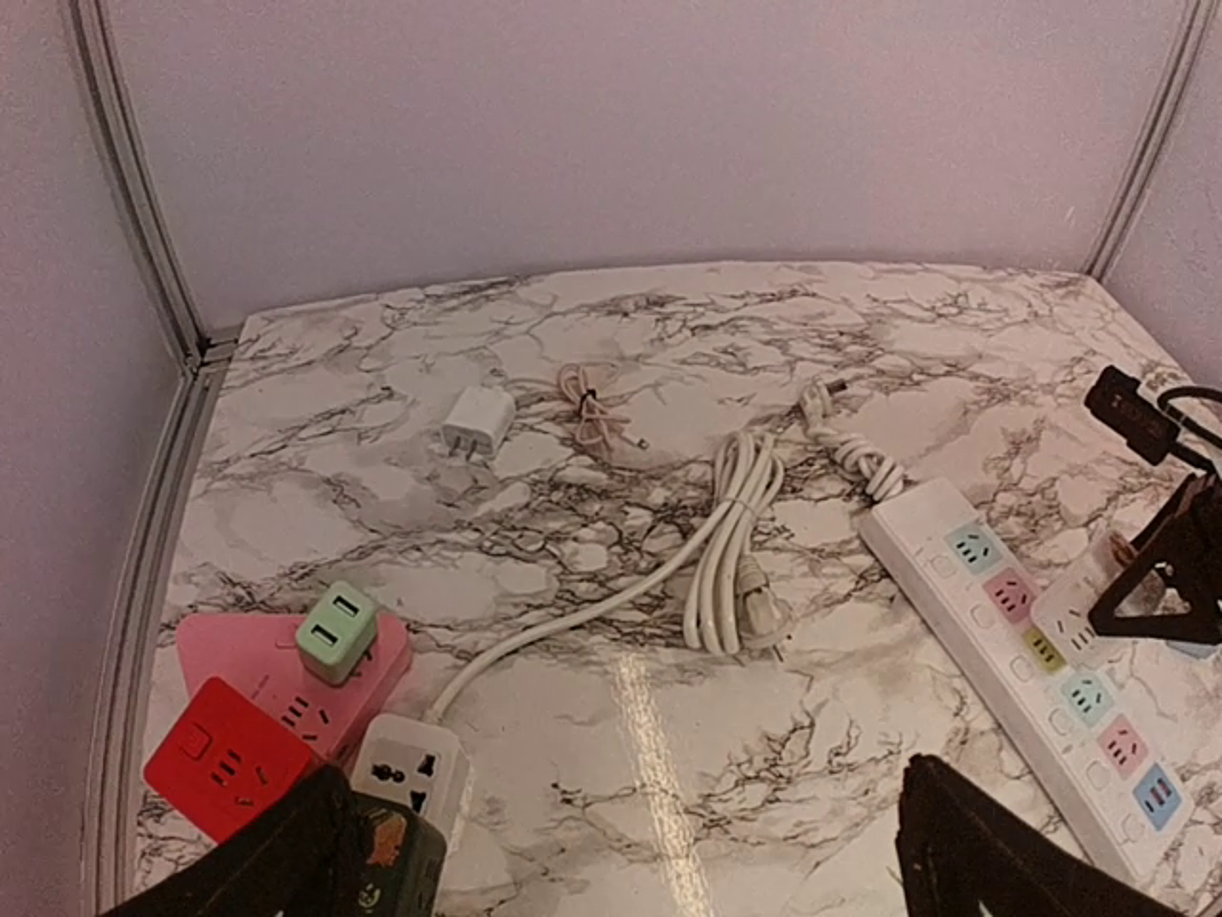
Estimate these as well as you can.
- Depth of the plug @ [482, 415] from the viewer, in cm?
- 44.6 cm.
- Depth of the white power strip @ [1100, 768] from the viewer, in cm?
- 27.8 cm.
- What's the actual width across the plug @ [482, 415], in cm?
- 4.3 cm.
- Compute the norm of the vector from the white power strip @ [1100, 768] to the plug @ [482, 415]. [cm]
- 46.5 cm.
